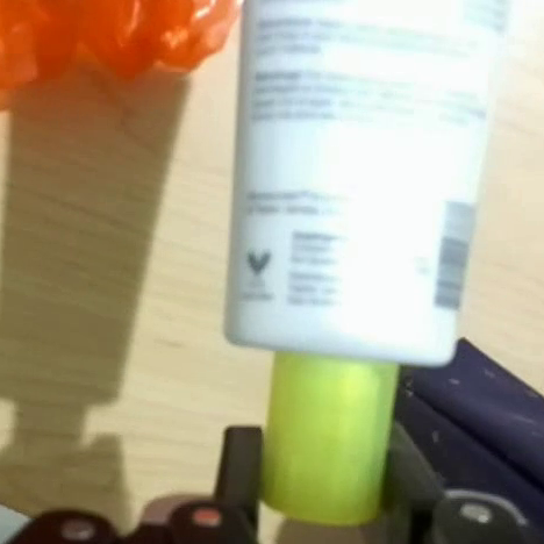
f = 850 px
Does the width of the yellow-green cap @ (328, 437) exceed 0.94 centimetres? Yes
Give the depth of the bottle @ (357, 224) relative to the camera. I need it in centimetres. Approximately 14.0 centimetres
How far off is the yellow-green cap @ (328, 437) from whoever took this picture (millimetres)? Approximately 151 millimetres
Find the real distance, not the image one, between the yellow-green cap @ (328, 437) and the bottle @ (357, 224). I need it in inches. Approximately 1.5 inches
